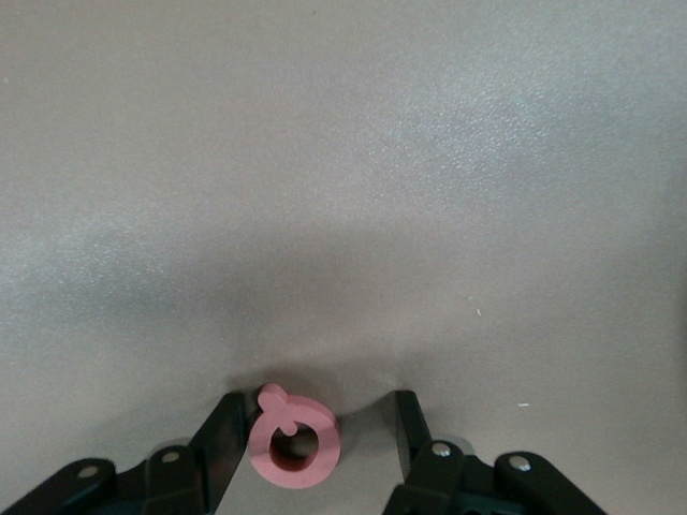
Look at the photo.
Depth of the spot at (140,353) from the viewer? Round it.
0.15 m.
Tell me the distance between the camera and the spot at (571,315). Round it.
0.15 m.
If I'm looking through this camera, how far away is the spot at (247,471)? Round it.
0.16 m.
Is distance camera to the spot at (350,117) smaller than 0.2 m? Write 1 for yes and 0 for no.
1
